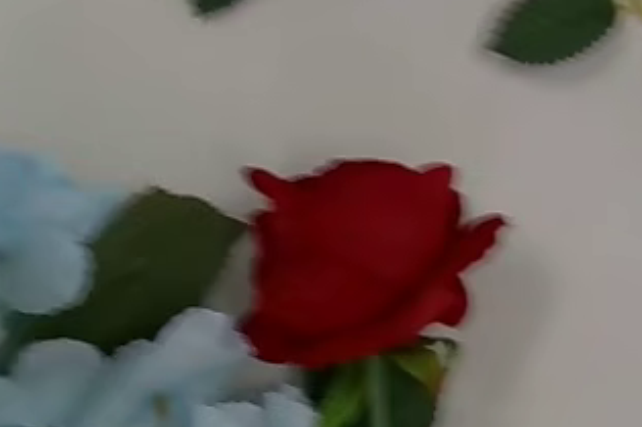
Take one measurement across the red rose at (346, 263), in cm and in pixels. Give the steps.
Real size ≈ 6.5 cm
Endpoints: (259, 260), (465, 268)
Apparent size = √((465 − 259)² + (268 − 260)²) = 206 px
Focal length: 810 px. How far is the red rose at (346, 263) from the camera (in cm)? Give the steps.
Distance from the camera = focal length × real size / apparent size = 810 × 6.5 / 206 = 25.6 cm
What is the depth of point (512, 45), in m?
0.287
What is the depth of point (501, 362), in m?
0.299
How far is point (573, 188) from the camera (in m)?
0.292
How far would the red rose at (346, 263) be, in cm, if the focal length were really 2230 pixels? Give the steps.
Distance from the camera = focal length × real size / apparent size = 2230 × 6.5 / 206 = 70.4 cm
